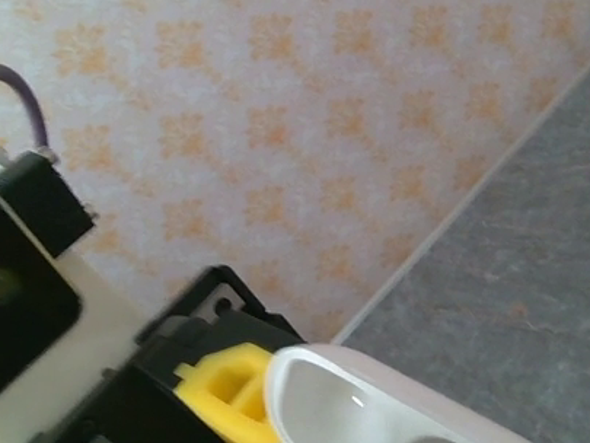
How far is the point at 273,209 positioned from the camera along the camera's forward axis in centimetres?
69.2

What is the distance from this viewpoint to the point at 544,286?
0.51 m

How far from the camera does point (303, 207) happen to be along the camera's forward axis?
2.309ft

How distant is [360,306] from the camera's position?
77.6 centimetres

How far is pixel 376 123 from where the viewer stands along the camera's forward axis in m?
0.69

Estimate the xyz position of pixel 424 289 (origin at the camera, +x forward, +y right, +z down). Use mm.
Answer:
(634, 148, 77)

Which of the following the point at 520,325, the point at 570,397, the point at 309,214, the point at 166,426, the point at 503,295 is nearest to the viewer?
the point at 166,426

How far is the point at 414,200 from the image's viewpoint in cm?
74.4

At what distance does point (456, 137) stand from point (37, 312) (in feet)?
2.18

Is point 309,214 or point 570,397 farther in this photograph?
point 309,214

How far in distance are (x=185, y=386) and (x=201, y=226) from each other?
0.55 m

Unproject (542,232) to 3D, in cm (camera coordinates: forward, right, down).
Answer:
(55.4, 25.1, 1.1)

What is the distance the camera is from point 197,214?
67.0 cm

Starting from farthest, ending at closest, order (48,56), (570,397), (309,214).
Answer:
(309,214) > (48,56) > (570,397)

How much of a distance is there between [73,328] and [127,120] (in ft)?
1.61

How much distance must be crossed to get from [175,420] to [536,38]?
28.23 inches

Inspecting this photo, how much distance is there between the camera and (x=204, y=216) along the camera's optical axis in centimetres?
67.2

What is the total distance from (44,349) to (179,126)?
0.51m

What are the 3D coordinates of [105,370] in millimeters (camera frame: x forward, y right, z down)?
(161, -52, 42)

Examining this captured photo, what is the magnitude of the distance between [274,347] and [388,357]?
498 millimetres

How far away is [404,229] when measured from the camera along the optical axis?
2.473 feet

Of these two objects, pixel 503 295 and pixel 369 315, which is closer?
pixel 503 295

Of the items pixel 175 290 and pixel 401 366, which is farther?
pixel 175 290
